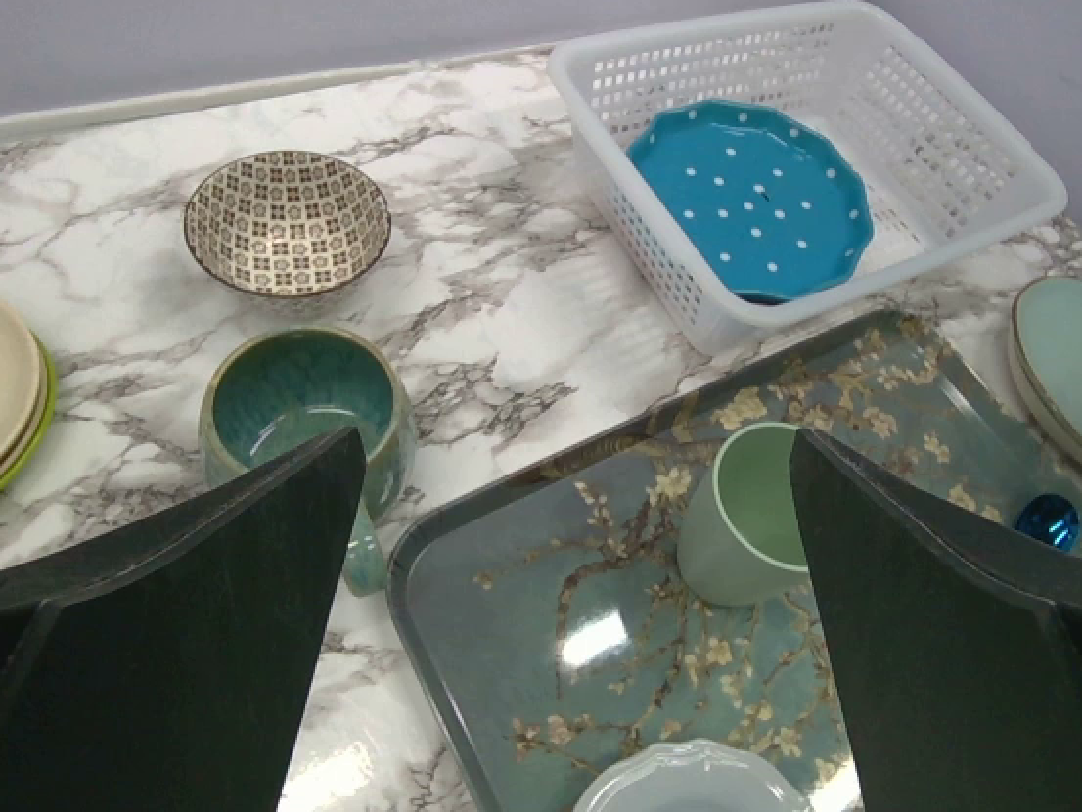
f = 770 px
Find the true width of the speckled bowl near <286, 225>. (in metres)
Approximately 0.111m.
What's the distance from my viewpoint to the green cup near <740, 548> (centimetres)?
It's roughly 35.6cm from the lens.
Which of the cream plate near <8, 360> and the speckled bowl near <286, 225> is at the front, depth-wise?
The cream plate is nearer.
